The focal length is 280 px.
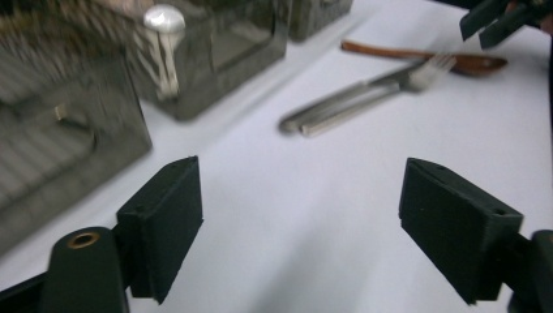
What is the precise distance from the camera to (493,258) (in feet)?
0.216

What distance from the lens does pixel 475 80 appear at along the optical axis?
0.313 meters

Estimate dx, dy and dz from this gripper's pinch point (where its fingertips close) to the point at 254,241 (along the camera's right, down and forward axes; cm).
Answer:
(-2.3, 4.4, 5.2)

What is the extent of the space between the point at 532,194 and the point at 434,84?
141 millimetres

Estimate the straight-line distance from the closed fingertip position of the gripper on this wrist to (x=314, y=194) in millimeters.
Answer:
82

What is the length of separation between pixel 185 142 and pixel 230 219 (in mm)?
74

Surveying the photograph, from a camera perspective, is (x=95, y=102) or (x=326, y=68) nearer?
(x=95, y=102)

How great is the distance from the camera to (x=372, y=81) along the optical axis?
28.3 cm

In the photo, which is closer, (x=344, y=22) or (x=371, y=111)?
(x=371, y=111)

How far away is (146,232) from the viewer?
0.065 meters

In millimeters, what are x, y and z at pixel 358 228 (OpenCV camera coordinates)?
(52, 46, 177)

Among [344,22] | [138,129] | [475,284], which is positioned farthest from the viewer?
[344,22]

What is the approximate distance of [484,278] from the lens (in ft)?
0.221

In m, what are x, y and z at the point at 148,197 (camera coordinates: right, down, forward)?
(-0.032, 0.011, 0.071)

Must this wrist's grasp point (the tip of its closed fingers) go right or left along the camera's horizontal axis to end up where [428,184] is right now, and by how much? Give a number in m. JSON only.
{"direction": "right", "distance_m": 0.034}

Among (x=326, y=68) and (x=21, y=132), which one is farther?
(x=326, y=68)

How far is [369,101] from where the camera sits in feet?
0.871

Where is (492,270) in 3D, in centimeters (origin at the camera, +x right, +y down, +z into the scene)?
(5.2, 2.7, 6.7)

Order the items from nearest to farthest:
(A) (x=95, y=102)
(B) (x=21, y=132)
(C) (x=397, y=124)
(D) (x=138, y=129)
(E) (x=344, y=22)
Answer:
(B) (x=21, y=132)
(A) (x=95, y=102)
(D) (x=138, y=129)
(C) (x=397, y=124)
(E) (x=344, y=22)

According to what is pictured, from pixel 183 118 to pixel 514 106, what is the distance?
1.064 ft

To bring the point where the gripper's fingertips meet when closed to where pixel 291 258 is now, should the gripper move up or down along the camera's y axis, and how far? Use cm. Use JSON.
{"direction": "down", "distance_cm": 5.2}

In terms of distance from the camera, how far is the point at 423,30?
38.9cm

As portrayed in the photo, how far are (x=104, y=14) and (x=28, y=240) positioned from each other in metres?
0.149

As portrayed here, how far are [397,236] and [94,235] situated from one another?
166 mm

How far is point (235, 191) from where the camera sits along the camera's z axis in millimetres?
187

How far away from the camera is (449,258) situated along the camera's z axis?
7.6cm
